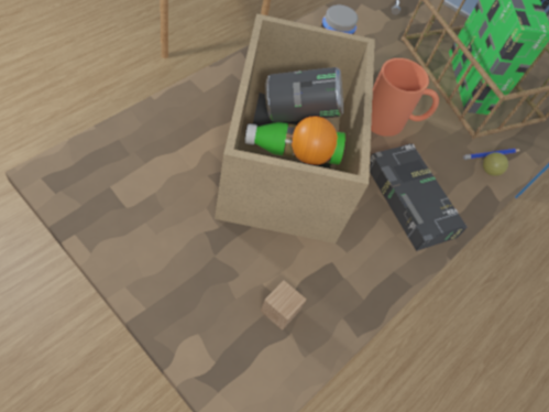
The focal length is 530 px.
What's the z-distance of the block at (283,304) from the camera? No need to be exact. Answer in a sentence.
The depth of the block at (283,304) is 743mm.
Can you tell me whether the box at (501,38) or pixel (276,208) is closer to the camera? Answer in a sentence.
Of the box at (501,38) and pixel (276,208), the camera is closer to pixel (276,208).
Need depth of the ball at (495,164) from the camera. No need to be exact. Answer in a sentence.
Along the camera's viewing axis, the ball at (495,164) is 965mm out.
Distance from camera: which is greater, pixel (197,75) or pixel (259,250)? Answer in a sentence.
Of pixel (197,75) and pixel (259,250), the one farther from the camera is pixel (197,75).
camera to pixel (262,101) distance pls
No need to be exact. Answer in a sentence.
The camera depth at pixel (262,101) is 900mm.
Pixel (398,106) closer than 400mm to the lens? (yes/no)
No.
